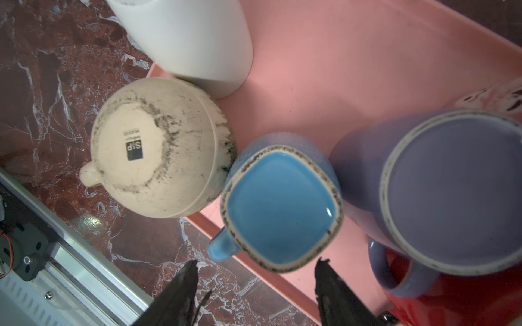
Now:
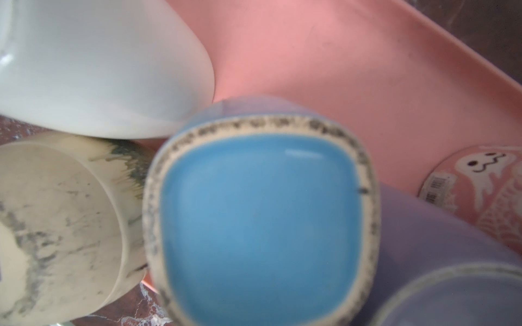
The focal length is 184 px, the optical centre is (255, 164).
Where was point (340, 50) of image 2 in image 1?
[354, 23]
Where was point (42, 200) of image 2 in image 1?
[169, 96]
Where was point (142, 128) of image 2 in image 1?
[219, 68]
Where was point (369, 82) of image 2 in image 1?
[378, 44]
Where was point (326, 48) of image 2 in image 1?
[343, 22]
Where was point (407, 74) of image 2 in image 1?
[408, 36]
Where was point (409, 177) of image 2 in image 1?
hidden
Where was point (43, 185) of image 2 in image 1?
[168, 89]
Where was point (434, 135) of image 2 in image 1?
[434, 82]
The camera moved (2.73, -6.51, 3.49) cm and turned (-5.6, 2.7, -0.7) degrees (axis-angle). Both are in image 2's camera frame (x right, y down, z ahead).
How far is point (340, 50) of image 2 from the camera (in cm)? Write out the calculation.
Match in image 1: (354, 23)
Lens distortion: small, but non-square pixels can throw off triangulation
Depth by eye ≈ 13.1 cm
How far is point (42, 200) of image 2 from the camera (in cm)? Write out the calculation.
Match in image 1: (169, 96)
Lens distortion: small
Without the rotation = (169, 96) rotated by (5.6, -2.7, 0.7) degrees = (155, 72)
Parallax in y = 72 - 200 = -128 px
Pixels from centre = 72 - 164 = -92 px
Depth = (focal length × move down - pixels from centre × move ahead) / parallax = (184 × (-6.51) - (-92) × 3.49) / (-128) = (-1197.84 - (-321.08)) / (-128) = -876.76 / (-128) = 6.8 cm
